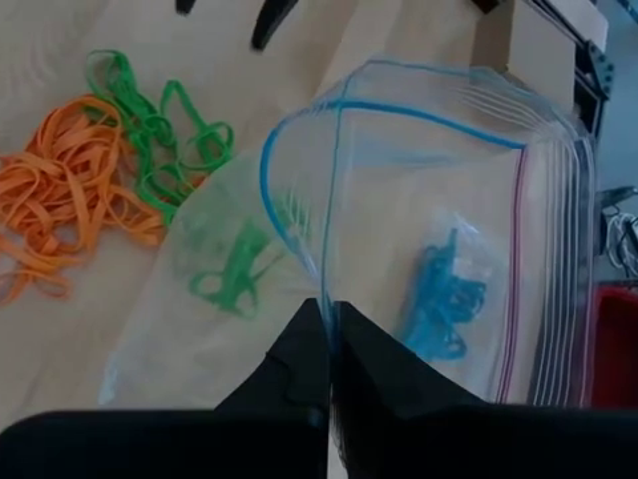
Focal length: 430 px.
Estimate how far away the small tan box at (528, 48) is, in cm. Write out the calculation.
Physical size ≈ 12.1 cm
Edges: (478, 23), (573, 71)
Size in the image = √((573 − 478)² + (71 − 23)²) = 106 px
Depth = focal length × physical size / size in the image = 430 × 12.1 / 106 = 49.1 cm
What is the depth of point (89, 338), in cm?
27.3
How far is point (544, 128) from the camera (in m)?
0.508
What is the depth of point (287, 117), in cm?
36.4
